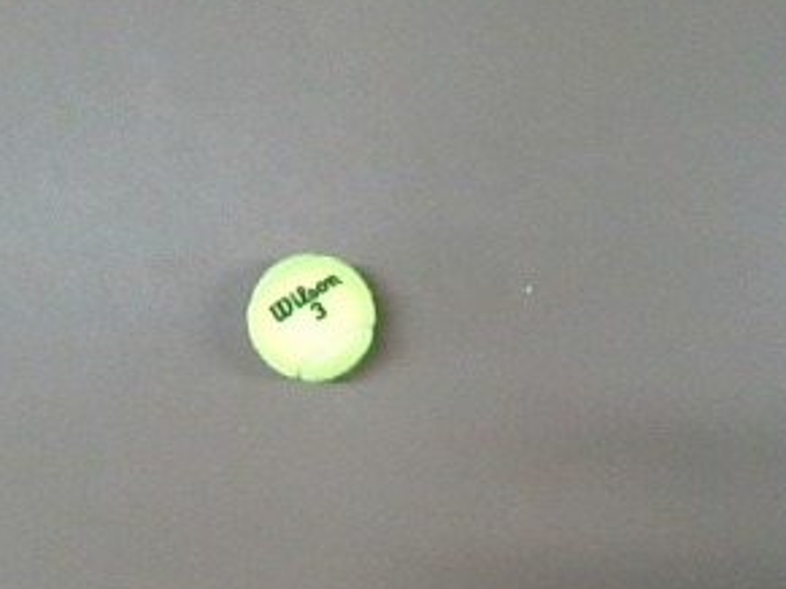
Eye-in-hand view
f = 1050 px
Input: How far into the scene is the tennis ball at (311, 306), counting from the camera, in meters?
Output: Around 0.541 m.
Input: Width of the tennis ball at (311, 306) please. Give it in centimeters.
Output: I'd estimate 6.7 cm.
